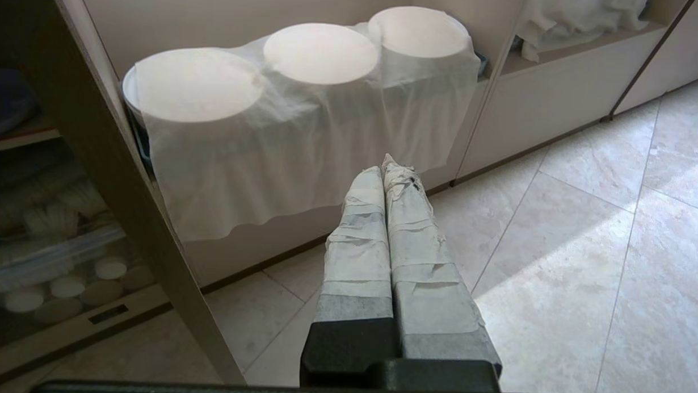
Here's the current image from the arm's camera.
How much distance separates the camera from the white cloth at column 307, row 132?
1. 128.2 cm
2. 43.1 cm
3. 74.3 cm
3
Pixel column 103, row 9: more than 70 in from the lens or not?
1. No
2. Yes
1
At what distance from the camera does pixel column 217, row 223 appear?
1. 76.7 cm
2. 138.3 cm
1
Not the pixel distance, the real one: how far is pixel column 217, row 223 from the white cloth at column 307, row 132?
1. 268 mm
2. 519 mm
1
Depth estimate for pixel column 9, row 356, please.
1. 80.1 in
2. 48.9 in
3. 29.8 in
3
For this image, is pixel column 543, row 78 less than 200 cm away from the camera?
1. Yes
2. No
1
